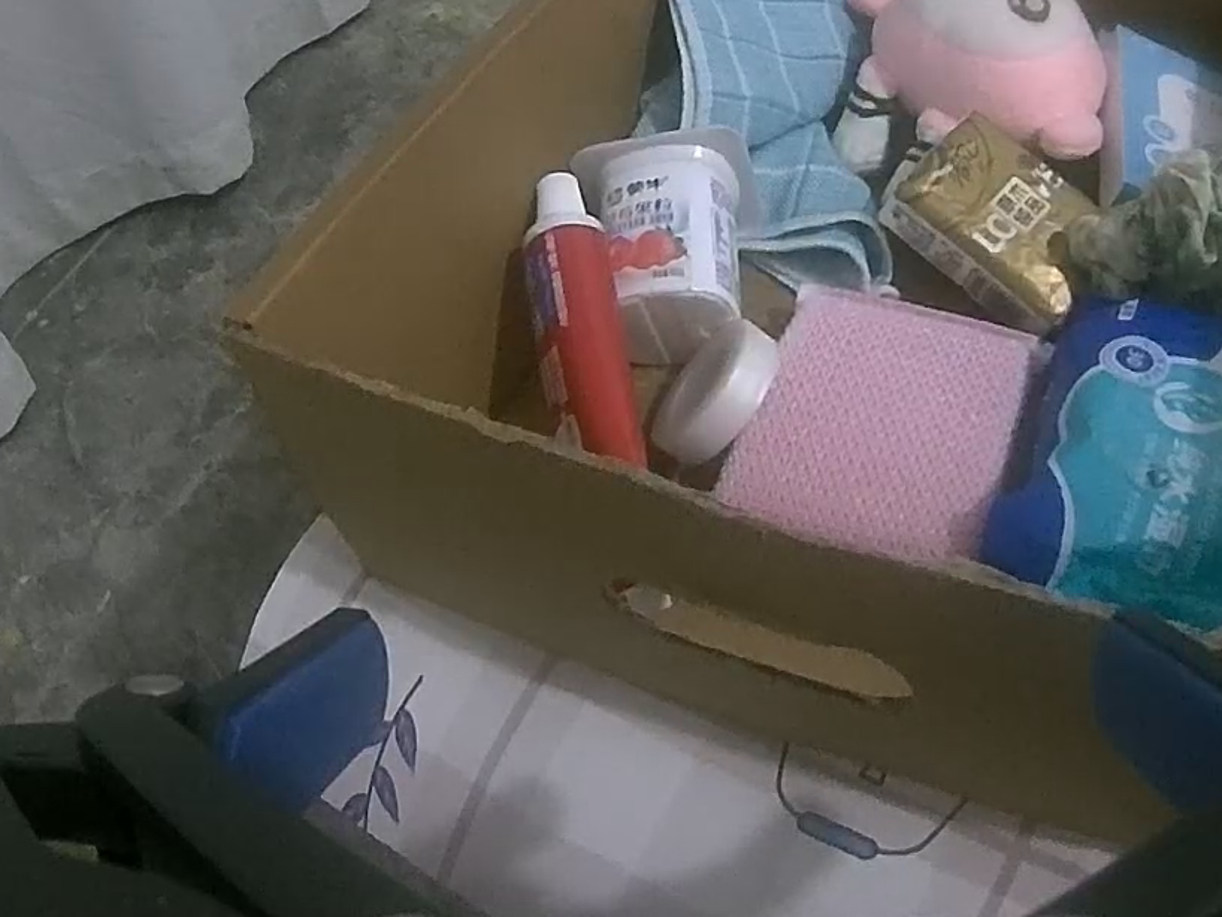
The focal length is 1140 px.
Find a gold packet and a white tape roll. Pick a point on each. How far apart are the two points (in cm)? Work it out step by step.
Gold packet: pixel (991, 221), depth: about 37.1 cm
White tape roll: pixel (716, 398), depth: about 33.6 cm
Difference across the image: about 10.8 cm
Depth difference = 37.1 - 33.6 = 3.5 cm
Straight-line distance = sqrt(difference across the image^2 + depth difference^2) = sqrt(10.8^2 + 3.5^2) = 11.4 cm
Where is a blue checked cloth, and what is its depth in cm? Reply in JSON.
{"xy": [744, 47], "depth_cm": 41.8}
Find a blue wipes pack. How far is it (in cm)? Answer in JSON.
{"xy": [1165, 490], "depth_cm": 28.0}
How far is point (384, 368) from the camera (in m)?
0.310
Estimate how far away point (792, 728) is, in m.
0.287
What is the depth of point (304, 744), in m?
0.107
